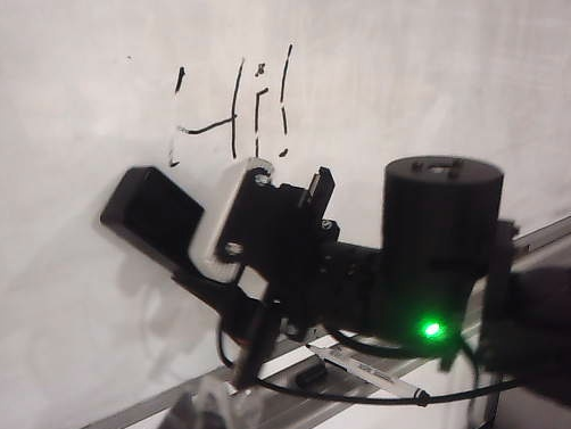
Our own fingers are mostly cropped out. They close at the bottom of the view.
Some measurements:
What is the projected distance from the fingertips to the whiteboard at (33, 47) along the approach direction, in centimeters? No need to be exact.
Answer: about 25cm
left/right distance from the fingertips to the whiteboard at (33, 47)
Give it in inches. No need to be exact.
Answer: 5in to the left
